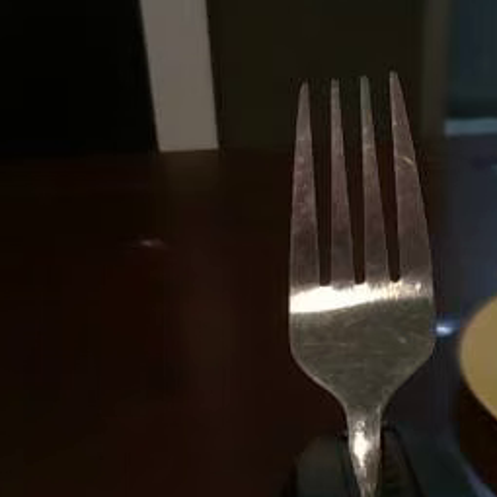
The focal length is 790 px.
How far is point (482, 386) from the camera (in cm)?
34.4
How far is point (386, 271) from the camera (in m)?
0.131
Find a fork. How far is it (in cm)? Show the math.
Pixel: (361, 334)
Edges: (299, 363), (421, 363)
Span in pixels = 421 − 299 = 122 px
True span ≈ 1.8 cm
Distance = focal length × true span / span in pixels = 790 × 1.8 / 122 = 11.7 cm
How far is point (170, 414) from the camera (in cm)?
38.2
